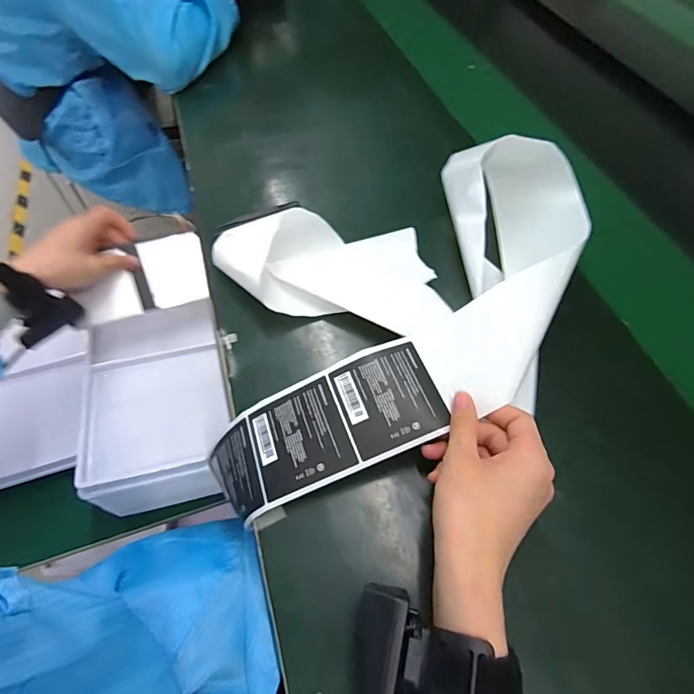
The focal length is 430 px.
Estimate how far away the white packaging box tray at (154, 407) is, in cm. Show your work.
Opposite edges: (154, 309), (153, 510)
Real size ≈ 27.2 cm
Size in pixels = √((154 - 153)² + (510 - 309)²) = 201 px
Depth = focal length × real size / size in pixels = 430 × 27.2 / 201 = 58.2 cm
